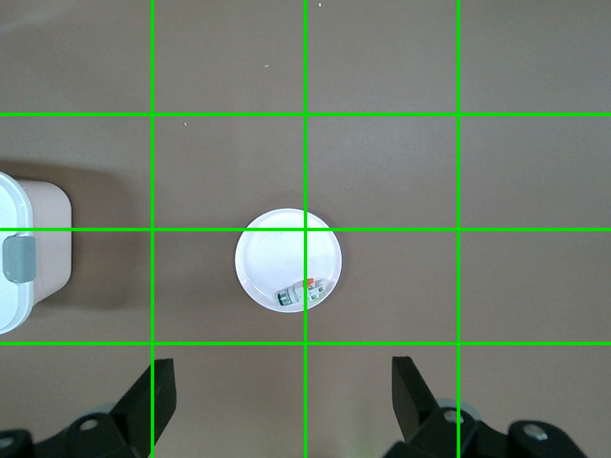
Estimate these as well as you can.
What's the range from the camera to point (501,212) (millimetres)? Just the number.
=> 640
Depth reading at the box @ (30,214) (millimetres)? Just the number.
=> 504
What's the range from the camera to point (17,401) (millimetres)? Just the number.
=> 704
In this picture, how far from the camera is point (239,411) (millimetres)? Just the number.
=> 702
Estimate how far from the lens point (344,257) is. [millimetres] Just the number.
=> 655
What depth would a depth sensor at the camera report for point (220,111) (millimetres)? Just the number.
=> 620
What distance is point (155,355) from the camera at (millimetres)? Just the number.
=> 687
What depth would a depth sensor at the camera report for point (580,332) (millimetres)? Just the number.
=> 672
